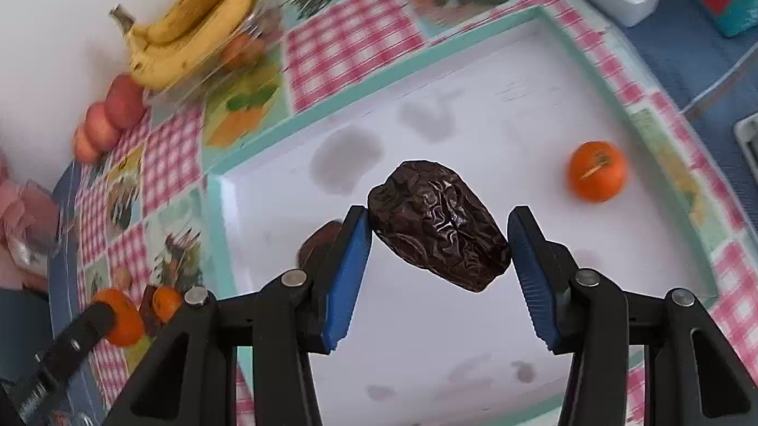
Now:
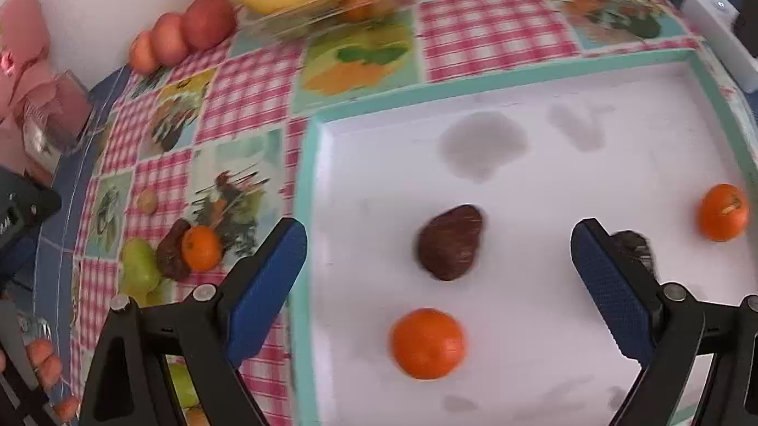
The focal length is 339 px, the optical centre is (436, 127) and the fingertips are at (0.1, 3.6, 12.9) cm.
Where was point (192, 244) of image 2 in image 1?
[160, 303]
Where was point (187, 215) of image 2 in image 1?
[153, 280]
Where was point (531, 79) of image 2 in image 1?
[378, 85]
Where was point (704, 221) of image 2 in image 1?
[576, 184]
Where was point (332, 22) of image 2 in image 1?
[220, 75]
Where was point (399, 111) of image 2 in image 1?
[274, 148]
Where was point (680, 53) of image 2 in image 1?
[526, 13]
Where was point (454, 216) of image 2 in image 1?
[322, 233]
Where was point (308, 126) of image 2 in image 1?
[209, 182]
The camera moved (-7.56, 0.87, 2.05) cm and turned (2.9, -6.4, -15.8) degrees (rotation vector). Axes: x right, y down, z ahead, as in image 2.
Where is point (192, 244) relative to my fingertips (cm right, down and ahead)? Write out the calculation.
Match in image 1: (160, 303)
Lens distortion: too large to triangulate
Estimated depth ≈ 19.4 cm
Right of the camera ≈ -18.3 cm
Down from the camera ≈ 8.8 cm
From the fingertips = (right, down, depth) - fingertips = (-18.3, 8.8, 19.4) - (0.1, 3.6, 12.9) = (-18.4, 5.2, 6.5) cm
Is that point where the fingertips would close? no
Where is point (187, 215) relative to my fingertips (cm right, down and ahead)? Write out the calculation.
Match in image 1: (153, 280)
Lens distortion: too large to triangulate
Estimated depth ≈ 24.1 cm
Right of the camera ≈ -22.9 cm
Down from the camera ≈ 8.1 cm
From the fingertips = (right, down, depth) - fingertips = (-22.9, 8.1, 24.1) - (0.1, 3.6, 12.9) = (-23.0, 4.5, 11.2) cm
Is that point where the fingertips would close? no
